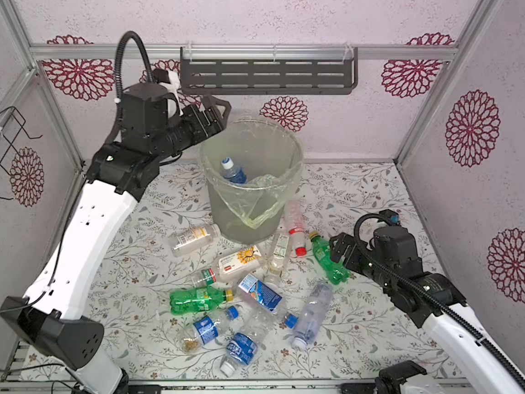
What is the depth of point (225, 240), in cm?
102.1
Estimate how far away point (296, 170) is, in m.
0.842
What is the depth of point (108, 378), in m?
0.619
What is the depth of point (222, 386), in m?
0.783
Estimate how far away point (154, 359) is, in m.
0.816
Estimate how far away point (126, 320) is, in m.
0.874
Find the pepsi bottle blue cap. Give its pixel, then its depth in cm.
(204, 330), 80.5 cm
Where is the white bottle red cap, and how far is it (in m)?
(294, 208), 1.039 m
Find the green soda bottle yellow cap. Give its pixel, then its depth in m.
(205, 298), 0.853 m
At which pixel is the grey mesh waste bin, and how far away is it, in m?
(224, 223), 1.001 m
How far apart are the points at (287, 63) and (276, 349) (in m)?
0.762
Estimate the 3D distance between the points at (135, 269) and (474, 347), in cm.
77.7
